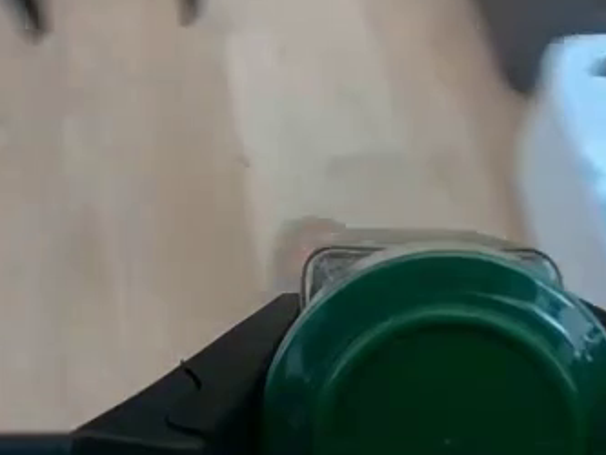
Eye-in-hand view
what is distance of the point at (597, 375) to the camera
(Unit: metres) No need to be exact. Use a full sentence.
Answer: From the look of it, the point at (597, 375) is 0.07 m from the camera.
Next, the distance between the point at (501, 33) and the point at (323, 166). (Unit: metres) No need to be exact. Use a full sentence.
Answer: The point at (323, 166) lies at a distance from the point at (501, 33) of about 0.15 m.
For this image, is the camera closer to the point at (255, 80) or not, when compared with the point at (563, 91)?
Answer: Nope.
In this picture, how far from the camera is the point at (501, 33)? (Unit: metres) No need to be exact. Use a full sentence.
Answer: The point at (501, 33) has a depth from the camera of 0.36 m.
